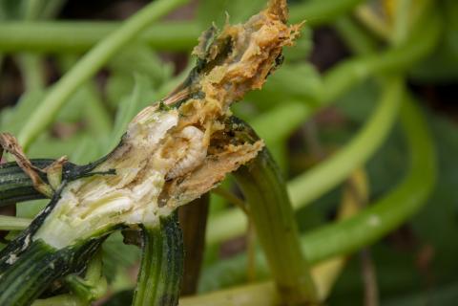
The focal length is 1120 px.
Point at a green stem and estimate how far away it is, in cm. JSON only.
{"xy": [359, 223], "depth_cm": 67.6}
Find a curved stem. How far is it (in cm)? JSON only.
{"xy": [325, 168], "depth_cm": 71.4}
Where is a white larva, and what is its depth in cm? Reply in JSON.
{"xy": [191, 152], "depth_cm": 40.7}
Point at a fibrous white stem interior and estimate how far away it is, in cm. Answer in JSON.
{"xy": [126, 181], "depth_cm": 40.2}
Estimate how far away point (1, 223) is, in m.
0.41
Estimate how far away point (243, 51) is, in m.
0.42
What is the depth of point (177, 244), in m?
0.41
